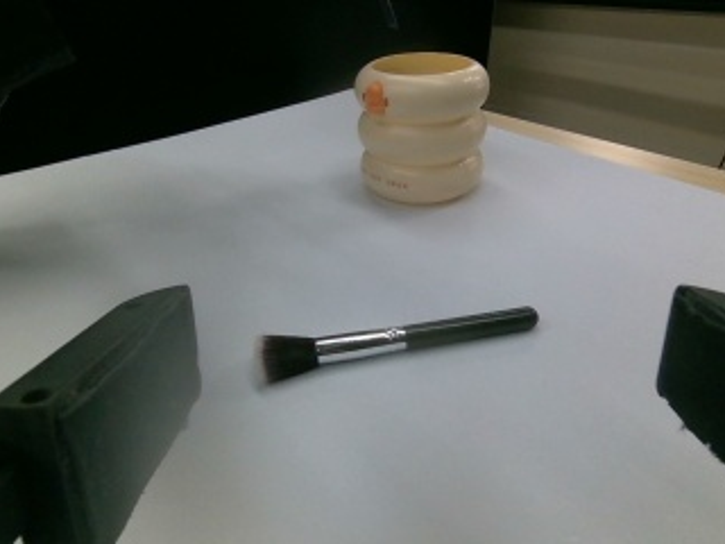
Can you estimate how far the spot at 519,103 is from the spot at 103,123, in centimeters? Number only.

129.4

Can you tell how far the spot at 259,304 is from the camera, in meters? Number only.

0.298

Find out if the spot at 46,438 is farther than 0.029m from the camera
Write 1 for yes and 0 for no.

1

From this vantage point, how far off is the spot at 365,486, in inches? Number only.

7.6

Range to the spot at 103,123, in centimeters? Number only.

84.1

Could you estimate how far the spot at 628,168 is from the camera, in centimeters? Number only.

42.0

